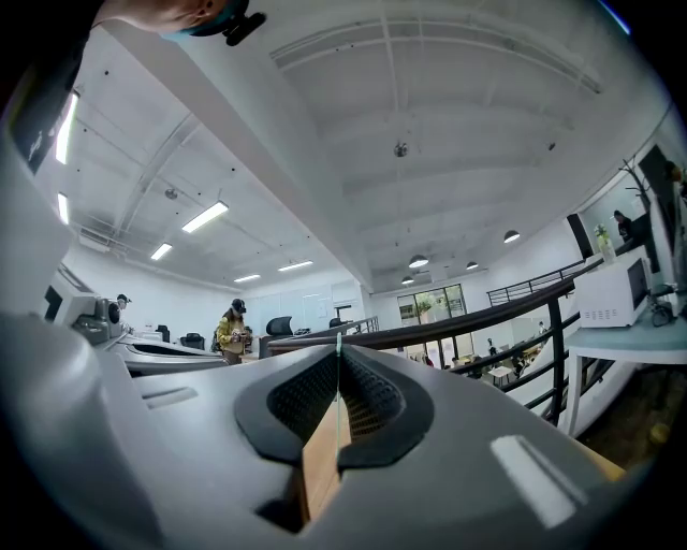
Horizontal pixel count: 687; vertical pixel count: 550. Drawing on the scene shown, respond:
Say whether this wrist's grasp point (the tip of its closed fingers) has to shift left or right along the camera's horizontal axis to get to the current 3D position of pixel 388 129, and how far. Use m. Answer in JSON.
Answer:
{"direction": "right", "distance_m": 0.748}

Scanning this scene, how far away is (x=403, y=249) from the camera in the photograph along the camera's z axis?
658.3cm

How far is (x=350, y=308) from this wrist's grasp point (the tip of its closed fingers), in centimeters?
591.8

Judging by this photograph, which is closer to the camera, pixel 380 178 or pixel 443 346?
pixel 380 178

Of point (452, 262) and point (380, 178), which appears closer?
point (380, 178)

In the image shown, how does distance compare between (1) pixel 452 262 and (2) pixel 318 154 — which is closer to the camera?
(2) pixel 318 154

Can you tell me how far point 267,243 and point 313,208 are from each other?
4.13m

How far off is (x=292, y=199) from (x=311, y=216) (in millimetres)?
338

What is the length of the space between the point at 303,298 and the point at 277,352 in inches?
214.24

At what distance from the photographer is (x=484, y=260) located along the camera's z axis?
5.64 meters

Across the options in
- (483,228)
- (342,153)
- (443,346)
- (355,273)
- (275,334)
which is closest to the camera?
(275,334)

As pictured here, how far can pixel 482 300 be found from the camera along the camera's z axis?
5537mm

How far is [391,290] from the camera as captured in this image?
6925mm

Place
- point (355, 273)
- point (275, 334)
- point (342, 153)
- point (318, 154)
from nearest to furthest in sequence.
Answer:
point (275, 334), point (318, 154), point (342, 153), point (355, 273)

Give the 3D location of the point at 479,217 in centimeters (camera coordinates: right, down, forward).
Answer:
(498.7, -193.5, 474.0)

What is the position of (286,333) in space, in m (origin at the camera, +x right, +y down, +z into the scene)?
(-0.516, 0.577, 1.387)

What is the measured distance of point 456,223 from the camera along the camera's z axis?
5070 mm

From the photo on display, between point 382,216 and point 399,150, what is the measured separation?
9.261 ft

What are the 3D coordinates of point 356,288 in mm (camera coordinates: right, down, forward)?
(498, 620, 5584)

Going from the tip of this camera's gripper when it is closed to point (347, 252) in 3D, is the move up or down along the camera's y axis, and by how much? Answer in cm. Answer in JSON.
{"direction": "up", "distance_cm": 37.5}

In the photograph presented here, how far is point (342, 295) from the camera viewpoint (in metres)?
5.97

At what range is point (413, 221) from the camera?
4.86 metres

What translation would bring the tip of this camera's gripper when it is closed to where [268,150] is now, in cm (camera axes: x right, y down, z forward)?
(-50.0, -87.8, 80.8)

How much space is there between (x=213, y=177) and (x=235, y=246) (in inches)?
115.70

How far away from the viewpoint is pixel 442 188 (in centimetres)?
348.5

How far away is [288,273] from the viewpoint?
21.278ft

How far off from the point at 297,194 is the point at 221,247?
5.05m
